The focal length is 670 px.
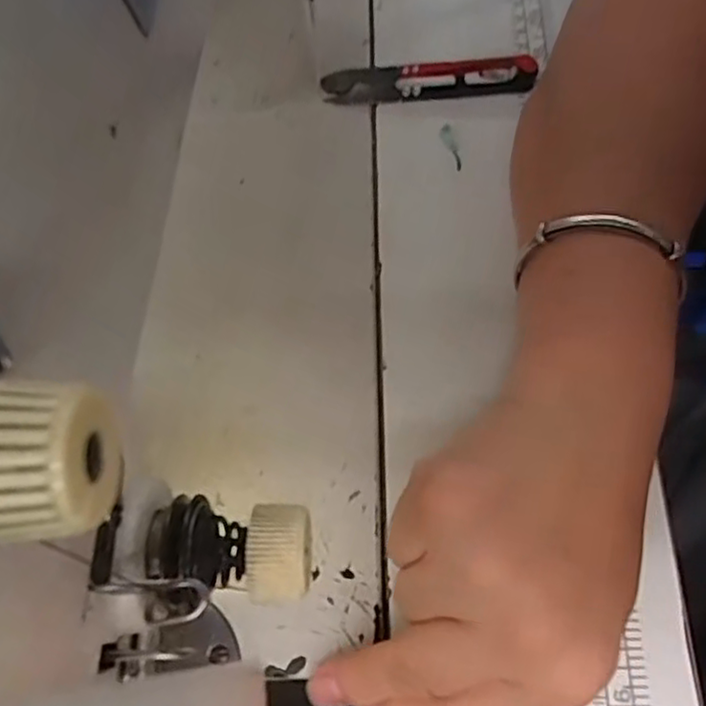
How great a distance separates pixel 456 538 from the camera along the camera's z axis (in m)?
0.186

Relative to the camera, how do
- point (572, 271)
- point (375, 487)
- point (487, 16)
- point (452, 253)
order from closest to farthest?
point (572, 271) → point (375, 487) → point (452, 253) → point (487, 16)

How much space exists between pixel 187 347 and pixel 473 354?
0.412ft

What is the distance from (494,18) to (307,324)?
0.214m

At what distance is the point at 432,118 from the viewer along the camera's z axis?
13.20 inches

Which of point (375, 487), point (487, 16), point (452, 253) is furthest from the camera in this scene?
point (487, 16)

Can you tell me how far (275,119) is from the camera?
1.104 feet

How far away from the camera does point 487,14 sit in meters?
0.376

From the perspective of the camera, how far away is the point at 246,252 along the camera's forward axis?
31.7 centimetres

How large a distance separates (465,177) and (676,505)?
238 mm

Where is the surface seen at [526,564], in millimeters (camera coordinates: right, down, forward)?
(48, 58, 181)

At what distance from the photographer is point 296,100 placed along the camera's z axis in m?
0.337

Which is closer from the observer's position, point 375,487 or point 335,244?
point 375,487

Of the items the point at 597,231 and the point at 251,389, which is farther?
the point at 251,389

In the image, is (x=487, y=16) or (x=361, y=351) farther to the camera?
(x=487, y=16)

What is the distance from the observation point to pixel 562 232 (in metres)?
0.244

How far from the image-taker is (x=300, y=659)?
0.249 m

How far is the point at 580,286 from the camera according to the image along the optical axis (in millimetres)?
231

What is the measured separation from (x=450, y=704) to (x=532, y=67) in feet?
0.947

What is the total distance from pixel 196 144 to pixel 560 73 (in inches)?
6.90

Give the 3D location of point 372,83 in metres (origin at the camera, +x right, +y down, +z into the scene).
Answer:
(0.010, -0.137, 0.339)

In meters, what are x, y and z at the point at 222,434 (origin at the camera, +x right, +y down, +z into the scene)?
(-0.055, 0.035, 0.283)

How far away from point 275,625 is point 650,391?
160 millimetres
